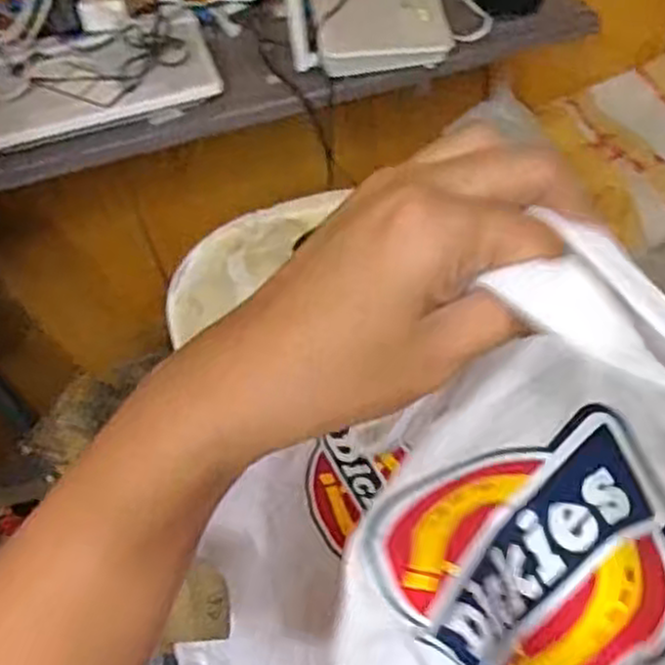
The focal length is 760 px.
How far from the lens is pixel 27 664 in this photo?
0.687 ft

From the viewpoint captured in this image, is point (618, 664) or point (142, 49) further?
point (142, 49)

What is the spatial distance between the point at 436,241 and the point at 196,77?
2.023ft

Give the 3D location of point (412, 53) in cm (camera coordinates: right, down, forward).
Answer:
(8.1, -27.1, 76.9)

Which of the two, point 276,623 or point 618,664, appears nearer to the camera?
point 618,664

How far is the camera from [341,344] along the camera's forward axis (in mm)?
190

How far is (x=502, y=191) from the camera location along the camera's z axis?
203 millimetres

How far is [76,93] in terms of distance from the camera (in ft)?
2.487

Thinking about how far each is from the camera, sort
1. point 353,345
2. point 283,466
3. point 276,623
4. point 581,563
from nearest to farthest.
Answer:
point 353,345 < point 581,563 < point 276,623 < point 283,466

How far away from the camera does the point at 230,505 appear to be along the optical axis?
78.2 centimetres

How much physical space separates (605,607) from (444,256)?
18.3cm

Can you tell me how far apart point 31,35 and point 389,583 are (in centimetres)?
68.2

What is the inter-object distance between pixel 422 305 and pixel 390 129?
2.862ft

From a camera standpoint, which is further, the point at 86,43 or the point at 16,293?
the point at 16,293

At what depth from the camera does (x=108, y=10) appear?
2.583ft

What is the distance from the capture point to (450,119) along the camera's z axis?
1039 millimetres

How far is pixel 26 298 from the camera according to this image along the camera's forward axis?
1.018 metres

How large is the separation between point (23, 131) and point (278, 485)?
409 mm

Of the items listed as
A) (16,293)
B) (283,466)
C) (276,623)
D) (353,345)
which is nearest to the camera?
(353,345)

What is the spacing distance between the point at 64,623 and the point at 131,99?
608 millimetres

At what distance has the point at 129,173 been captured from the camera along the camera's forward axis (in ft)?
3.230

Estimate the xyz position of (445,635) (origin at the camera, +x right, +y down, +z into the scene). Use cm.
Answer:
(6.0, 15.9, 38.2)

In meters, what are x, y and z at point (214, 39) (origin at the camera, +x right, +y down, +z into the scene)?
(-0.119, -0.299, 0.828)
